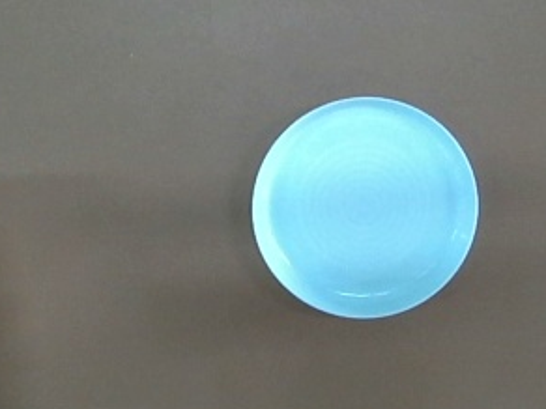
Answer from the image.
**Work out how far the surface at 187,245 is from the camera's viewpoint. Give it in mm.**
621 millimetres

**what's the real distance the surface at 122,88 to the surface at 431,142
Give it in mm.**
258 millimetres

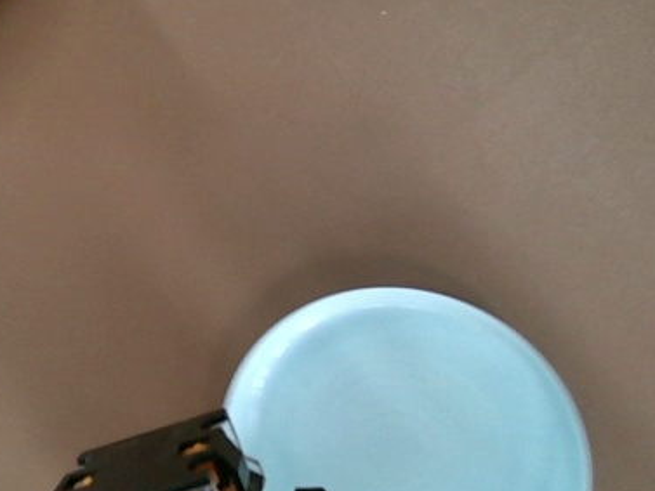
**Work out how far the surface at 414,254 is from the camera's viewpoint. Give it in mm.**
353 millimetres

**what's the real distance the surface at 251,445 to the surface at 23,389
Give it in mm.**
162 millimetres

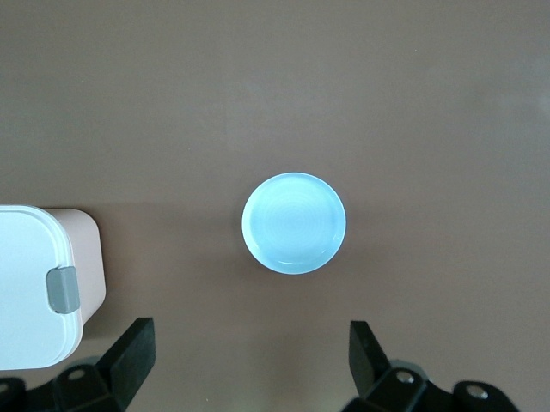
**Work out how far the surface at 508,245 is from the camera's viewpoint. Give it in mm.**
624 millimetres

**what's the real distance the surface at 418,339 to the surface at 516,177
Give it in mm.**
357 millimetres

